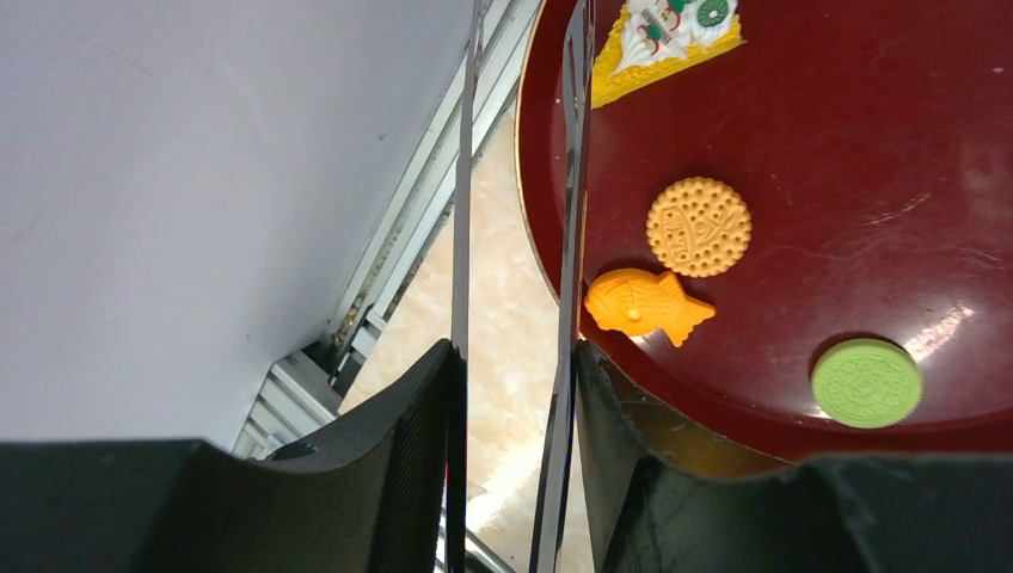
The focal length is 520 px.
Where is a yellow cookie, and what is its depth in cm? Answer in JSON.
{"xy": [698, 217], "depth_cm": 24.3}
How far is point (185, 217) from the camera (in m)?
0.233
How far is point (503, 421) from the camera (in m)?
0.343
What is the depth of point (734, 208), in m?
0.236
